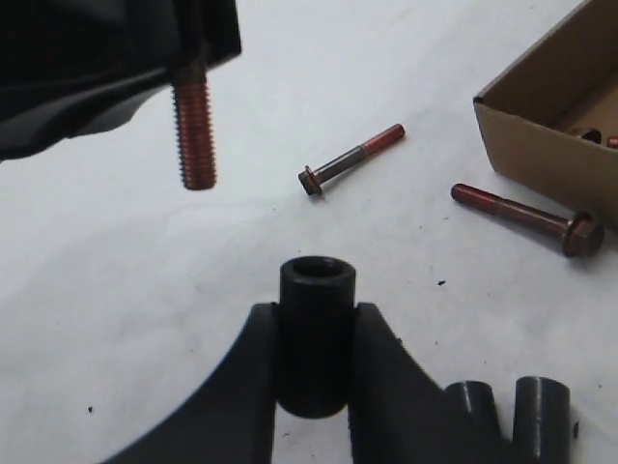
Checking: how far is the black sleeve at pixel 317,291 from the surface at 12,180? Use m. Digits only. -> 0.54
Relative to the camera, is the surface at 408,137 farther off than the black sleeve at pixel 317,291? -> Yes.
From this vantage point, how far off is the surface at 416,208? Use m. Digits only. -> 0.26
please estimate depth for the surface at 375,298
Use m. Digits only. -> 0.23
Estimate the distance that separates the surface at 416,208 and the surface at 160,247. Use m. Digits only. -> 0.18
